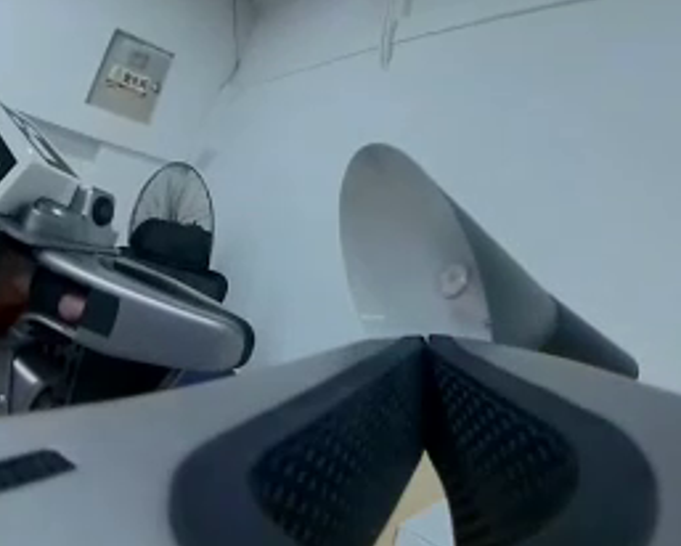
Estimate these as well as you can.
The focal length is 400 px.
Prompt: Give me the range from the camera to point [223, 189]. Reply in plain English.
Response: 2.60 meters, roughly.

Prompt: what is distance of point [586, 192] to the camera
Reply in plain English.
Response: About 0.92 meters.

Prompt: How long would a straight line from point [223, 189] to point [298, 234] be? Reply in plain English.
Response: Best guess: 0.96 meters.

Prompt: Now find how far point [573, 253] is from point [345, 14]. Reply in plain English.
Response: It's about 1.74 meters.

